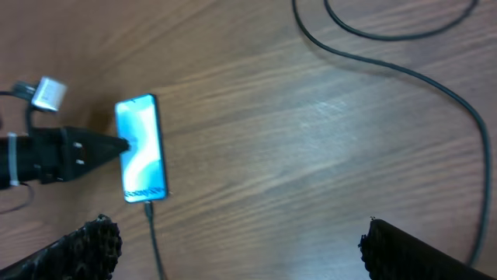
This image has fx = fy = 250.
Question: Give the along-axis distance from the fingertip plane to the phone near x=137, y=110.
Answer: 299 mm

